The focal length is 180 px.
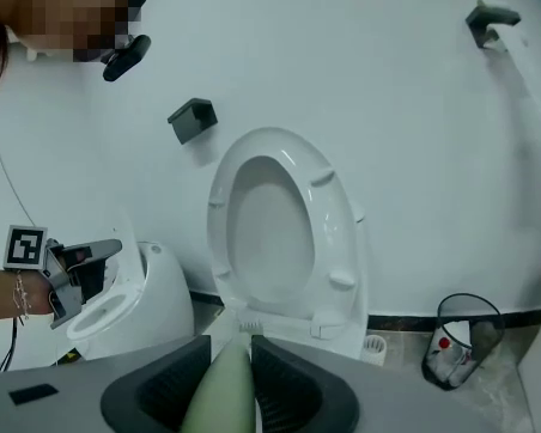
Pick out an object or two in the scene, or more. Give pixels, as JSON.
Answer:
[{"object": "wire waste bin", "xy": [463, 336]}]

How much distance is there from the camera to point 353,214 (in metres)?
0.307

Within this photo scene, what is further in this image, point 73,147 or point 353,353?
point 73,147

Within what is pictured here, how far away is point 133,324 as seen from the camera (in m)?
0.512

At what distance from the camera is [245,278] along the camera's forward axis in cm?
44.1

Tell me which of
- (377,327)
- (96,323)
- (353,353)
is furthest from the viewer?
(377,327)

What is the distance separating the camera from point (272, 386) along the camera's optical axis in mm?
69

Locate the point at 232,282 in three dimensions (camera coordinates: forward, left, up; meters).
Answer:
(0.436, 0.094, -0.170)

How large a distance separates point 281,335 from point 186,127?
78.3 centimetres

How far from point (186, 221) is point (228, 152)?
2.236ft

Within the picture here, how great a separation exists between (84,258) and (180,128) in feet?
2.115

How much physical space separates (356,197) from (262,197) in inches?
13.38

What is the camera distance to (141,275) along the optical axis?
64.5cm

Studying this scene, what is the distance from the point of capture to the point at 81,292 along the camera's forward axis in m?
0.183

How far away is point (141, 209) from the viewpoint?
3.670ft

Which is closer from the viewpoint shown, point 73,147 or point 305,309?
point 305,309

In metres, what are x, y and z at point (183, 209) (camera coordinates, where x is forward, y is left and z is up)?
(0.934, 0.476, 0.048)

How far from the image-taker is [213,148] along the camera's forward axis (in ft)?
2.447
